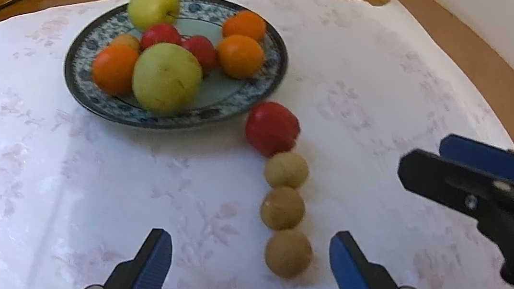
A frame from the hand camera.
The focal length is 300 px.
Which side of the image centre has room free of the green apple at pixel (153,5), left or right?
Answer:
right
Suppose a pointer is wrongly resting on the green apple at pixel (153,5) instead of the small brown round fruit at pixel (289,255). To fix it, should it slide right or left in the picture?
Answer:
right
Should the photographer's focus distance for the small brown round fruit at pixel (289,255) be set farther or nearer compared with that for the green apple at pixel (153,5)?
Answer:
nearer
